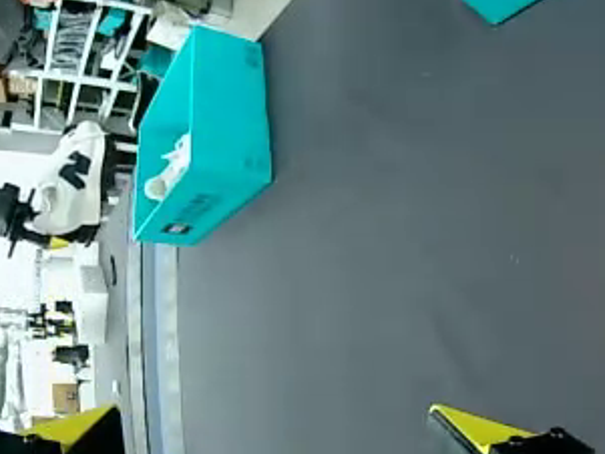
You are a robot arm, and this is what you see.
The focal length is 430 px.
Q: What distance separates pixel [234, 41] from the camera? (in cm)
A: Pixel [234, 41] sits about 72.2 centimeters away.
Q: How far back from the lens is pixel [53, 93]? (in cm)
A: Close to 413.1 centimeters.
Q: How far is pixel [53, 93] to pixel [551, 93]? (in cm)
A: About 513.4 centimeters apart.
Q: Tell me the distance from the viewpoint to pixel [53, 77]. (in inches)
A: I'd say 138.4 inches.
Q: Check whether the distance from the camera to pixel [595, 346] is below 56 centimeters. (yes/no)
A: Yes
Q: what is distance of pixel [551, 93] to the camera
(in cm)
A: It's roughly 29.7 centimeters from the lens.
